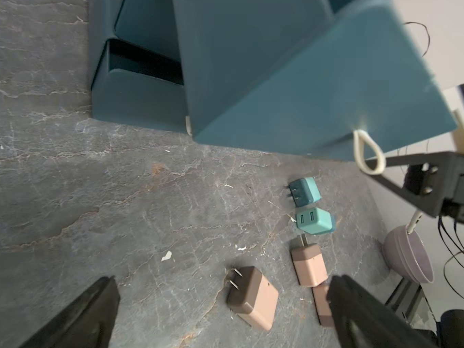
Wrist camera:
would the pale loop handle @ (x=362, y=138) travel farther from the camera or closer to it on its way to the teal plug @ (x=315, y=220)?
Farther.
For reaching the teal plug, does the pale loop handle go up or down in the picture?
Down.
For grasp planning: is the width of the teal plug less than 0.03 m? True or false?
False.
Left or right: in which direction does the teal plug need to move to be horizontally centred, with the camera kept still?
Left.
